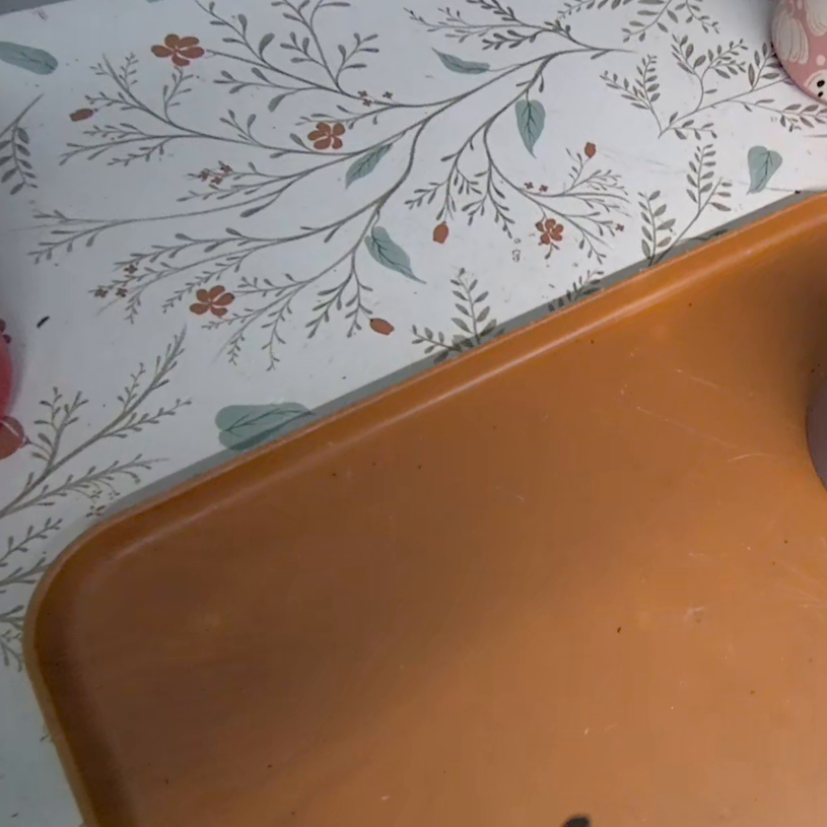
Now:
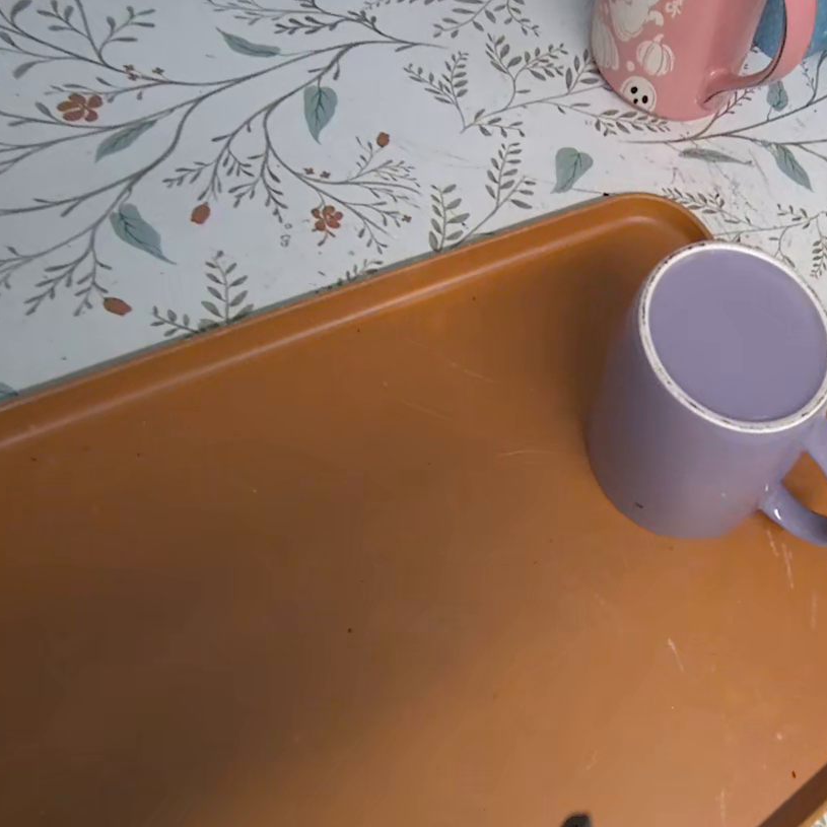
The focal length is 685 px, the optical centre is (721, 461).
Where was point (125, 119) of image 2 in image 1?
[365, 144]
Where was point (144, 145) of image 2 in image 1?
[385, 169]
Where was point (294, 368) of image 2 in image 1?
[541, 380]
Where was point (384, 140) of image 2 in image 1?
[591, 150]
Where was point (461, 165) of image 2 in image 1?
[662, 171]
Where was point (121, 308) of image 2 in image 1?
[385, 328]
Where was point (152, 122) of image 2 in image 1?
[389, 145]
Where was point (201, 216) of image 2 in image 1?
[441, 235]
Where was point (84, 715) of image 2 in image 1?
[406, 710]
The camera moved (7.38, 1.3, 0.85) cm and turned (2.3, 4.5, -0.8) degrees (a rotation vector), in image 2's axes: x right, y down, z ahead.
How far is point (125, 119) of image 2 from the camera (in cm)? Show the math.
Match in image 1: (365, 144)
Lens distortion: small, but non-square pixels can throw off triangulation
Depth by eye: about 29.7 cm
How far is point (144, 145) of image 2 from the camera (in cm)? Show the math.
Match in image 1: (385, 169)
Lens distortion: small, but non-square pixels can throw off triangulation
Depth by eye: about 29.5 cm
